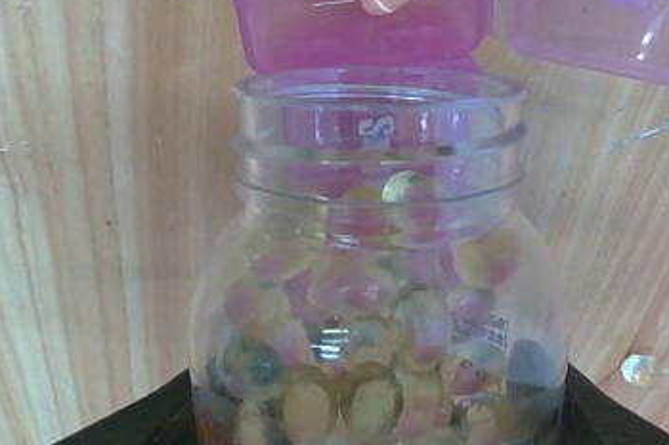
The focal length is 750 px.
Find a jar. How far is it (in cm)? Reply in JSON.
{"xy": [377, 348], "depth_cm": 8.2}
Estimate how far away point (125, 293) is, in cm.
16.7
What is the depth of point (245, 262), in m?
0.088
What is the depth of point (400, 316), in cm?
8.2
